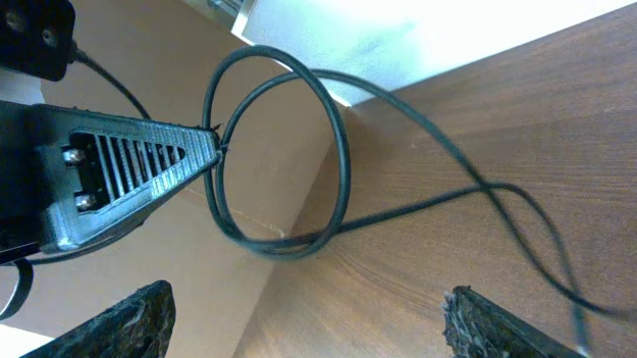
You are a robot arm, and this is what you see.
> Could you estimate how far the surface at (73, 152) is from the camera? A rough figure will do. Say it as you would aloud.
Six inches
> In this picture, how far from the camera is the surface at (561, 42)? A rough figure will do. Say it as you would aloud.
Seventeen inches
> Distance of the surface at (73, 152) relative to the surface at (606, 249)? A rough figure will do. Say it as you would aloud.
Sixteen inches
> Is the surface at (561, 48) nearer to the camera than the surface at (140, 193), or the other way round?
The surface at (140, 193)
> Does the surface at (46, 197) sit beyond the 10 inches mark from the camera?
No
> Is the gap between the camera and the surface at (143, 135) smaller than 12 inches?
Yes
> What's the length of the vector from the surface at (561, 48) to the surface at (46, 197)? A rough figure will do. Say it as you would aloud.
Twenty-two inches
